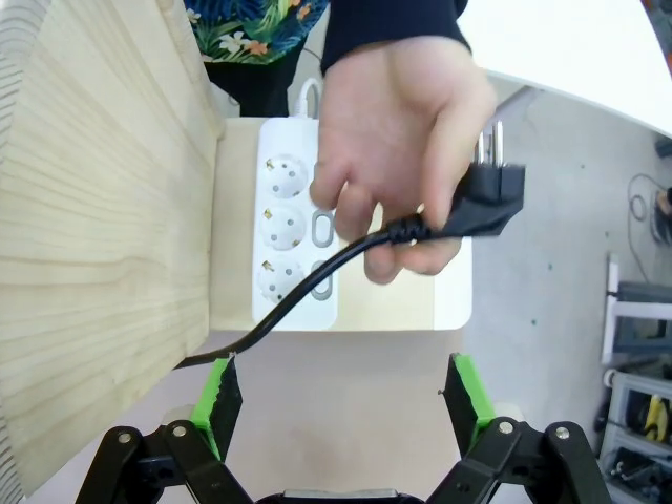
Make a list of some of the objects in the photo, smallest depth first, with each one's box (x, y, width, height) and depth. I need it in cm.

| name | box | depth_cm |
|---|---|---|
| light wooden board | [0, 0, 220, 504] | 12.0 |
| white power strip | [252, 118, 87, 213] | 30.4 |
| light wooden board | [210, 119, 232, 213] | 35.3 |
| white table | [459, 0, 213, 136] | 50.0 |
| gray storage shelf | [598, 372, 74, 132] | 125.9 |

